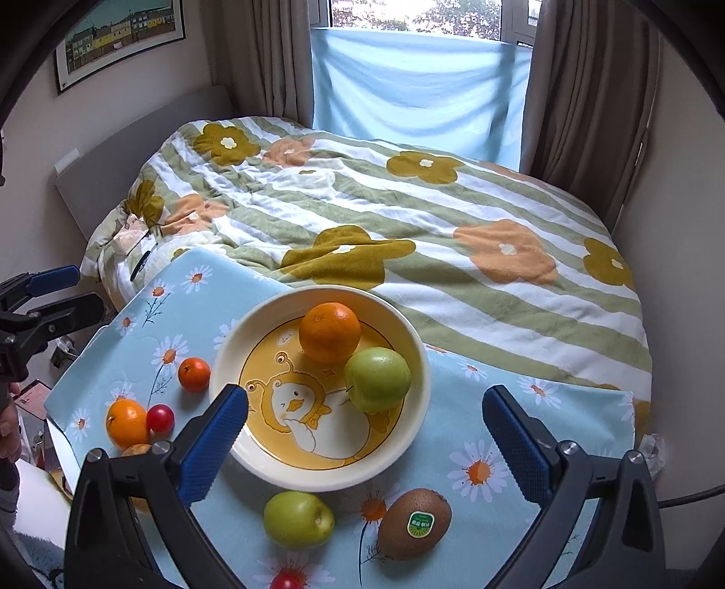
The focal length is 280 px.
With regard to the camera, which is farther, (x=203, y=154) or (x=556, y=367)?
(x=203, y=154)

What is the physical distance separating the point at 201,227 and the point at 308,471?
32.62 inches

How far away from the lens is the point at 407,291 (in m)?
0.561

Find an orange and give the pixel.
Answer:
[330, 332]

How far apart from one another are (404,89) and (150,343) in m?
1.438

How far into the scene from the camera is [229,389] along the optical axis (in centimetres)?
9.9

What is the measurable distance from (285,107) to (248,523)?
5.534ft

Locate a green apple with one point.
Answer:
[377,378]

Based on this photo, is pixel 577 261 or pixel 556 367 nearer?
pixel 556 367

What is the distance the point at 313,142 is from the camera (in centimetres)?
102.6

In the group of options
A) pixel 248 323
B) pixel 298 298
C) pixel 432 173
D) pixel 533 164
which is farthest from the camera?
pixel 533 164

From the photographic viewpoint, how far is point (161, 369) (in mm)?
271

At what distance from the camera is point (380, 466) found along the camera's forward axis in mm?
184

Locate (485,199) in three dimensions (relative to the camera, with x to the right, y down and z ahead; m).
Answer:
(0.383, -0.345, 0.770)

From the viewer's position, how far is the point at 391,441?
0.209 m

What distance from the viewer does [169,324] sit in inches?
12.30

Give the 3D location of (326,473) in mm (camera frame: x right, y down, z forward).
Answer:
(-30, 133, 196)

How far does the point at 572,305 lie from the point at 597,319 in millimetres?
75

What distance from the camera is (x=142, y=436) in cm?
19.8
